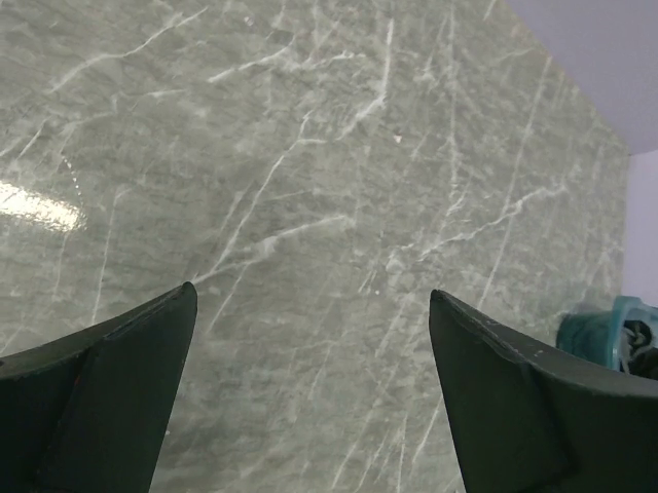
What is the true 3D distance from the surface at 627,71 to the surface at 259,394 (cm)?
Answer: 72.9 centimetres
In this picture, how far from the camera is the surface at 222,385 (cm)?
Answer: 28.9 centimetres
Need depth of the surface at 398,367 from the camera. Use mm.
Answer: 390 millimetres
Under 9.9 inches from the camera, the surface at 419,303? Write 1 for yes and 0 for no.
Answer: 0
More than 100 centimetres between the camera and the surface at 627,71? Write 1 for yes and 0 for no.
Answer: 0
